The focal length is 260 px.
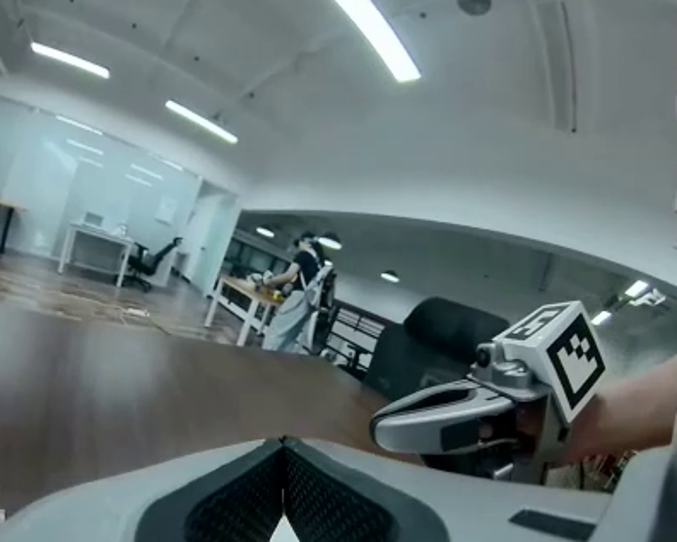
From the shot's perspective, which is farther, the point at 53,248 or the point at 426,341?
the point at 53,248

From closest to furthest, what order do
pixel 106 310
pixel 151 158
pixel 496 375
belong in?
pixel 496 375, pixel 106 310, pixel 151 158

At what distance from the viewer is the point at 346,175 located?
145.96 inches

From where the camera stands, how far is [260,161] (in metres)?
5.27

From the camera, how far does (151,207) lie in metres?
3.82

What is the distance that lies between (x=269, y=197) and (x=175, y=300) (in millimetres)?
2565

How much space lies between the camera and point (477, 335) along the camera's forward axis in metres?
0.79

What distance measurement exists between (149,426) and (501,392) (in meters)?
0.39

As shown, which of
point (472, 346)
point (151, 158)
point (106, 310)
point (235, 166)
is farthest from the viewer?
point (235, 166)

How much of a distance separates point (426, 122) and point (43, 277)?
5122 millimetres

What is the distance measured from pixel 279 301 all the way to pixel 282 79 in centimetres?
318.3

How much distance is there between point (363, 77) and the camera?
3036 mm

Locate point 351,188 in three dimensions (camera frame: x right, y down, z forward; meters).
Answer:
(0.193, -1.120, 3.589)

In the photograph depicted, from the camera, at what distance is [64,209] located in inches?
105.64

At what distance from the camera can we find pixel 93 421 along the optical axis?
0.18m

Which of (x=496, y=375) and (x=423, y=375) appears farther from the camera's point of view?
(x=423, y=375)

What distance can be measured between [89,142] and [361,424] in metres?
5.26

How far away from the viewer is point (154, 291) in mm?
3568

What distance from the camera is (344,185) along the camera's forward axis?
368.7 cm

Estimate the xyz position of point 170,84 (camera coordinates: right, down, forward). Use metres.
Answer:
(-2.634, -3.366, 3.438)

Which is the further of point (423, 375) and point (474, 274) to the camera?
point (474, 274)

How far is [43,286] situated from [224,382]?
322.8cm

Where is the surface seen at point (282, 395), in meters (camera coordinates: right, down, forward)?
(-0.116, 0.278, 0.522)
